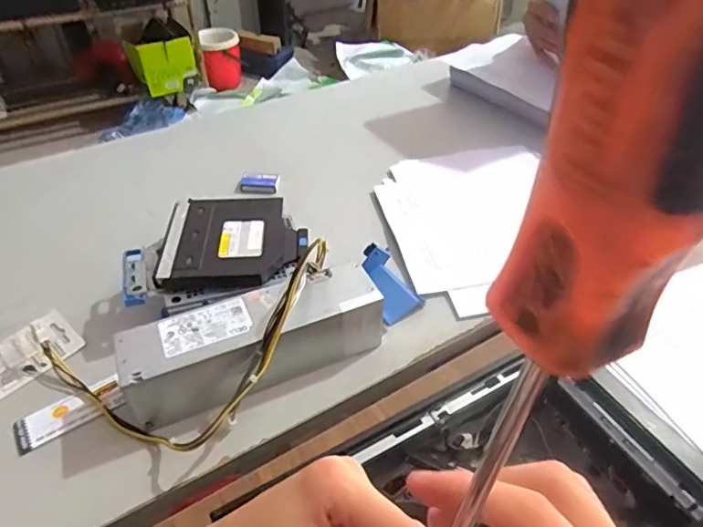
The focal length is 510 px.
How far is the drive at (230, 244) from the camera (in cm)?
56.1
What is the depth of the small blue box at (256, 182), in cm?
72.1
